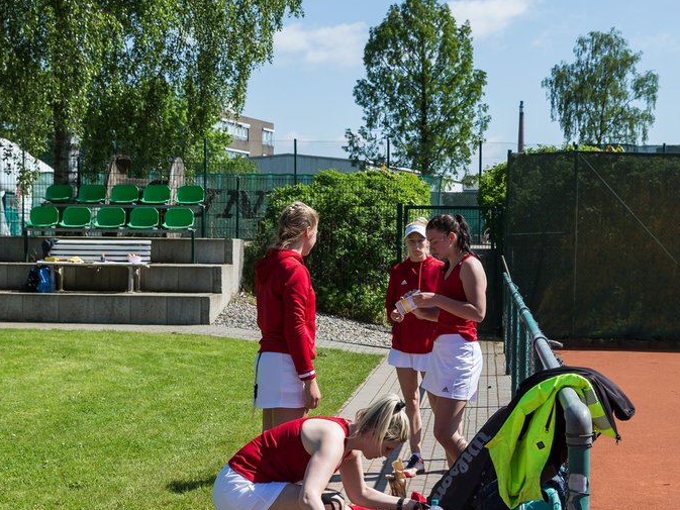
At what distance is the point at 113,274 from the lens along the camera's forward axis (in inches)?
774

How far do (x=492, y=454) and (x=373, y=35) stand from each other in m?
48.1

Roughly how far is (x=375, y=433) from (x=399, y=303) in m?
2.36

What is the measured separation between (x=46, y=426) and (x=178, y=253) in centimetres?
1129

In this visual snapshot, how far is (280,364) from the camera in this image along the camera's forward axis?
615cm

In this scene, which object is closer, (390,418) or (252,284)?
(390,418)

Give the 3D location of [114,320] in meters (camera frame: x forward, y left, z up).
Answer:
(18.59, 3.60, -1.07)

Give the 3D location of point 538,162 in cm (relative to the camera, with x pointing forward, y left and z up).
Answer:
(1913, -336, 158)

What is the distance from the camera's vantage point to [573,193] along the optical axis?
19.1m

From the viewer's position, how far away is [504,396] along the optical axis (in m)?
11.8

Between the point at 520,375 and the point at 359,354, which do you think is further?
the point at 359,354

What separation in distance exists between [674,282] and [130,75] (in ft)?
35.6

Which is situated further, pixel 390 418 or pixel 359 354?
pixel 359 354

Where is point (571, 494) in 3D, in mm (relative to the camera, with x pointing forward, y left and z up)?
(3074, -641, -664)

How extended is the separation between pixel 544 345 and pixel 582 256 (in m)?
14.4

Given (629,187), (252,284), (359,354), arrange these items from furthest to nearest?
(252,284), (629,187), (359,354)

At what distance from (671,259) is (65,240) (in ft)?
35.6

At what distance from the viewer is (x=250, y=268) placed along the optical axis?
2277cm

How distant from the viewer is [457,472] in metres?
4.78

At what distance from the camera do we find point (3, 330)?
16.8 meters

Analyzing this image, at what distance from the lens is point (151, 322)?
18560 mm

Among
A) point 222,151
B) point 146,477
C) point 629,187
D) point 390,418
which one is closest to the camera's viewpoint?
point 390,418

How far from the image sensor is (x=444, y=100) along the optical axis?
50.2 m
